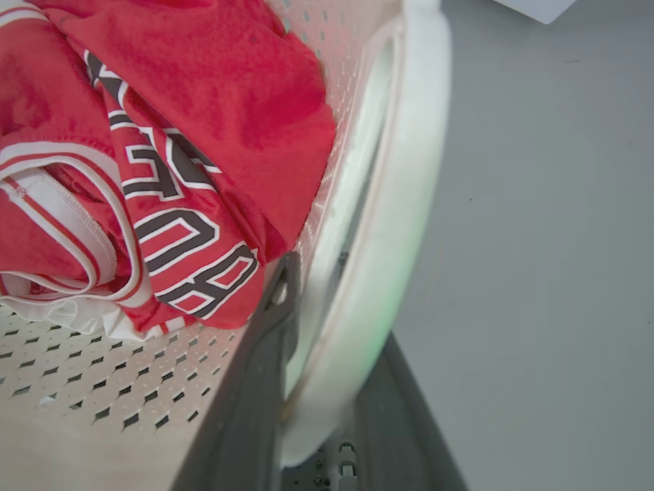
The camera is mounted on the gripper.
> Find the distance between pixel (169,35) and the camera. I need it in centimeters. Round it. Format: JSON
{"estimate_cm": 17}
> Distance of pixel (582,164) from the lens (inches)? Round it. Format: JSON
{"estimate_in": 16}
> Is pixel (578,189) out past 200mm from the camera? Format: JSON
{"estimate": true}
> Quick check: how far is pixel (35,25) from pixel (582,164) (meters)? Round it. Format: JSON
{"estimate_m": 0.52}
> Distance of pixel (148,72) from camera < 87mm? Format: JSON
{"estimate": false}
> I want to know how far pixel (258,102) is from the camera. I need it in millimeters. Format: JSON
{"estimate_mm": 175}
